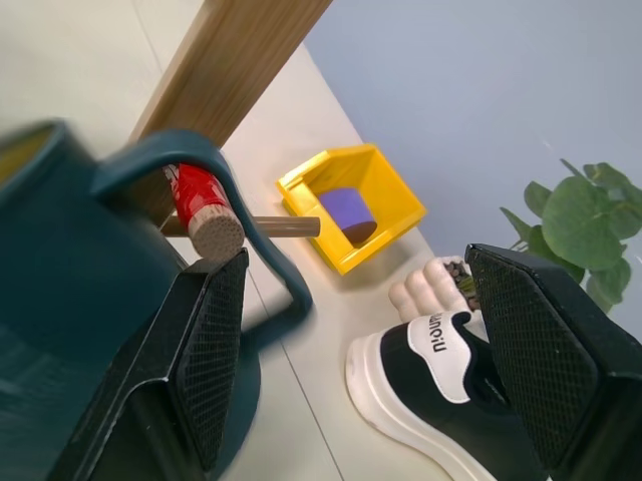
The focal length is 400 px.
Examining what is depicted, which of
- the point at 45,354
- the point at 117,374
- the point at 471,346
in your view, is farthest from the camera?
the point at 471,346

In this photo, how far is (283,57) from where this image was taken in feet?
0.354

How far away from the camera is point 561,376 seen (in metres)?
0.065

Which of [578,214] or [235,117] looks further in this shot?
[578,214]

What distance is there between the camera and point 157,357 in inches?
2.40

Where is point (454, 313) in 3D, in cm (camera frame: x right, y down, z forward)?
(11.2, 6.0, 32.1)

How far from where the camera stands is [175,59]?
11.1 cm

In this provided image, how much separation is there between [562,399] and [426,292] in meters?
0.402

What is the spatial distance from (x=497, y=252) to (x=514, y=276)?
1.2 centimetres

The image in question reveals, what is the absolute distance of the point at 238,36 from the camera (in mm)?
102

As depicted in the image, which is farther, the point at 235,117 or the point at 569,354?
the point at 235,117

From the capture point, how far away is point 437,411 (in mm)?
314

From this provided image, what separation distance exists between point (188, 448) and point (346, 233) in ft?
1.245

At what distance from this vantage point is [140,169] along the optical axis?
0.314ft

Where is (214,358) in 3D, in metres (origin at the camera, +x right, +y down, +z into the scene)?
(-0.019, 0.022, 0.074)

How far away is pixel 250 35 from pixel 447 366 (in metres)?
0.274

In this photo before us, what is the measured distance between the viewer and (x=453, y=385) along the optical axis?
299 mm

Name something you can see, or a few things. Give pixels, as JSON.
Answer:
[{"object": "handle", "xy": [150, 154]}]
